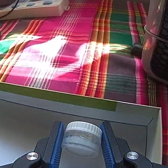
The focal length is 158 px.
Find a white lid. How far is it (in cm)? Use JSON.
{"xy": [83, 127], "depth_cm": 10.1}
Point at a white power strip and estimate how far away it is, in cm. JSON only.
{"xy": [22, 8], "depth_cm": 29.3}
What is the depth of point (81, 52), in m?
0.22
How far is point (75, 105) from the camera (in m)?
0.14
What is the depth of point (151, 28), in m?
0.14
